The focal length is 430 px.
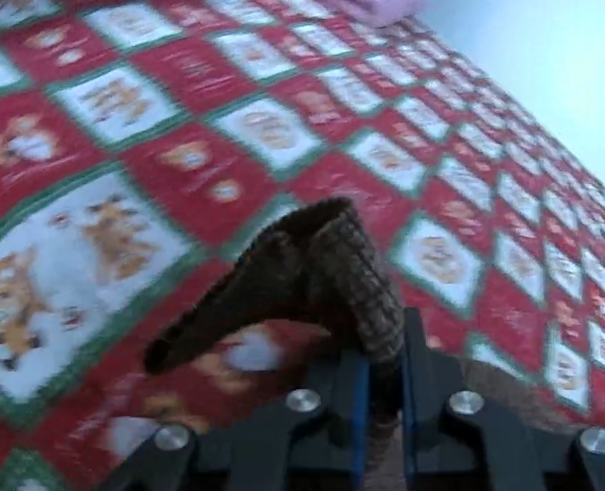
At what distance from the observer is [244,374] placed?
0.225 metres

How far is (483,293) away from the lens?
1.201ft

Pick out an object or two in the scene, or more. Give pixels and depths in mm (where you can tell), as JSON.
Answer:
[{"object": "bedspread", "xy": [189, 101], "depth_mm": 339}, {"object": "brown garment", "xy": [328, 273]}]

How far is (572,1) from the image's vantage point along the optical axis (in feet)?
4.547

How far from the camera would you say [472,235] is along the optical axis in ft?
1.378

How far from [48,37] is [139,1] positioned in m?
0.142

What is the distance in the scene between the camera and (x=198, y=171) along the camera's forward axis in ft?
0.985

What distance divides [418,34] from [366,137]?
0.692 m

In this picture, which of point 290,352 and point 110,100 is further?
point 110,100

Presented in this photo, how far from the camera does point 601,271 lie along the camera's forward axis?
23.03 inches

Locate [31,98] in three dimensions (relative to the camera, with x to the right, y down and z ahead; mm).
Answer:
(-205, -99, 251)

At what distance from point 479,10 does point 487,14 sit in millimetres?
45

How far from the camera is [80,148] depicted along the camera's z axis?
0.253 metres

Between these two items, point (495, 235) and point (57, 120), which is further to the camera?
point (495, 235)

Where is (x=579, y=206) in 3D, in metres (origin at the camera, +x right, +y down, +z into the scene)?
(0.570, -0.074, 0.741)

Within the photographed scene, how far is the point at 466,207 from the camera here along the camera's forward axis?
456 mm

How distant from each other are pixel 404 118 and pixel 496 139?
277 mm

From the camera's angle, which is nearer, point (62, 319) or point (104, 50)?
point (62, 319)
